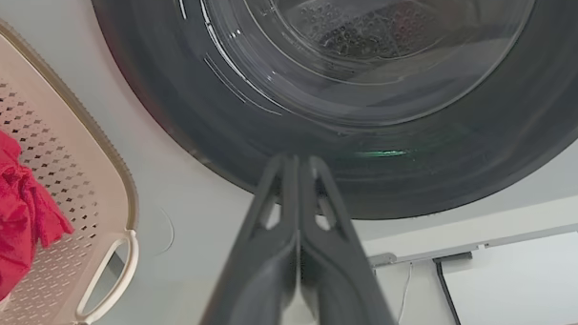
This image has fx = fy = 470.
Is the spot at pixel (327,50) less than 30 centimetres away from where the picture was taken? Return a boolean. False
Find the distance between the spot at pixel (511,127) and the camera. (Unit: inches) 16 inches.
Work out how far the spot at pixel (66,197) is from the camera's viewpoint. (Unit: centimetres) 50 centimetres.
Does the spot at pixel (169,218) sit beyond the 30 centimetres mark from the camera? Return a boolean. True
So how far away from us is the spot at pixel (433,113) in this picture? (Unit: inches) 17 inches.
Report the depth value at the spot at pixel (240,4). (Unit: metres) 0.43 metres.
